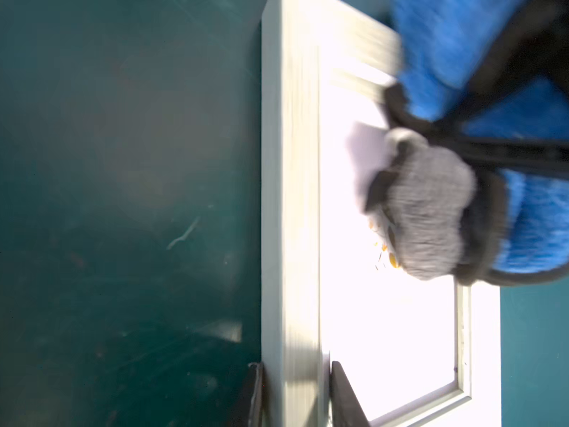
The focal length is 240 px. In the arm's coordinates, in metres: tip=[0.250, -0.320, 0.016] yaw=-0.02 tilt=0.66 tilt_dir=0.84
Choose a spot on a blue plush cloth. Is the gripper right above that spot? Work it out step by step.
Blue plush cloth: at (449, 31)
Spot straight below the gripper: (296, 356)
Error right in the picture ≈ 0.042 m
Error up in the picture ≈ 0.111 m
Picture right, in the arm's axes = (cos(yaw), sin(yaw)) = (cos(-0.02), sin(-0.02)) = (1.000, -0.020)
Picture up, in the arm's axes = (-sin(yaw), cos(yaw)) = (0.020, 1.000)
Move = error right · picture right + error up · picture up = 0.042 · (1.000, -0.020) + 0.111 · (0.020, 1.000) = (0.044, 0.110) m
New position = tip + move = (0.250, -0.320) + (0.044, 0.110) = (0.294, -0.210) m
Length of the move = √(0.044² + 0.110²) = 0.118 m
Lined up (within 0.02 m)? 0.118 ≥ 0.02, so no
